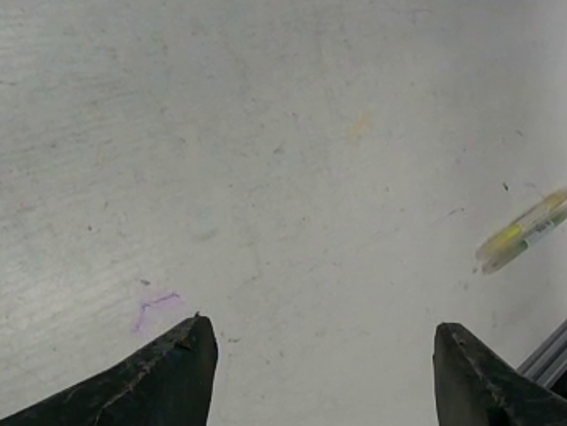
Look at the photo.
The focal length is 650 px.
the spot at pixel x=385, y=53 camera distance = 0.383 meters
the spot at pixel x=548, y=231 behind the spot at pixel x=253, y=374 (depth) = 0.201 meters
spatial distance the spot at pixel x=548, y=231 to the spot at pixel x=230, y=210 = 0.327 meters
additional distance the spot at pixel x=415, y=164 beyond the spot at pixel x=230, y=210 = 0.097 meters
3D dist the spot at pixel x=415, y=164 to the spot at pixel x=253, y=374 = 0.172 meters
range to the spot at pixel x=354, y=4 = 0.364 meters
